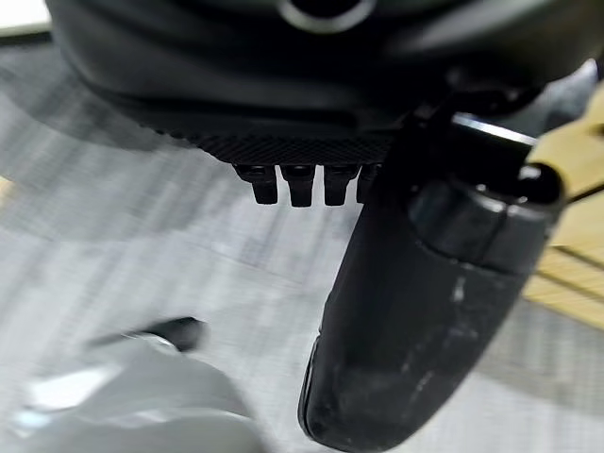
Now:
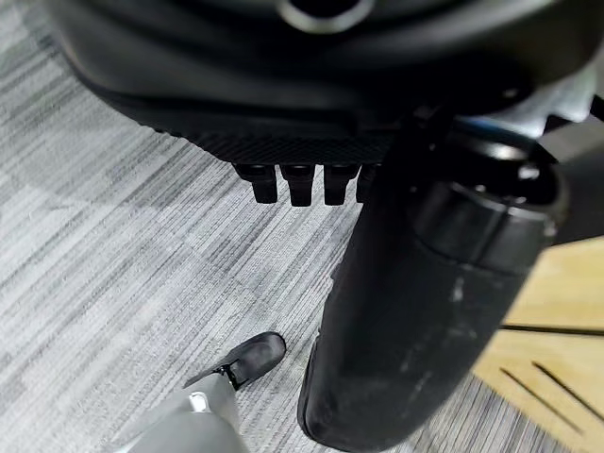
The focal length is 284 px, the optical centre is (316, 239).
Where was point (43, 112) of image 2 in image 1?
[50, 172]
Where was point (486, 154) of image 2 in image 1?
on the gripper
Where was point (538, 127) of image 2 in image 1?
on the gripper
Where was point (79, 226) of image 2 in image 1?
[117, 263]
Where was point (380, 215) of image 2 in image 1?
on the gripper
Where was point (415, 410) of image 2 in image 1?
on the gripper
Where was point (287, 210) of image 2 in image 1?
hidden
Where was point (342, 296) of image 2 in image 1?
on the gripper
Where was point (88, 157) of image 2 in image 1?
[104, 201]
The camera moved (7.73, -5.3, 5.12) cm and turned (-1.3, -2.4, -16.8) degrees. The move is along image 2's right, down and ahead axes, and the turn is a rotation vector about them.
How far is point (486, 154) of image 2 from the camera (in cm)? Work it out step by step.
In image 1: it moves with the camera, so can't triangulate
Estimated depth ~ 4.8 cm
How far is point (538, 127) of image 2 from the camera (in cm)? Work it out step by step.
In image 1: it moves with the camera, so can't triangulate
Estimated depth ~ 5.1 cm
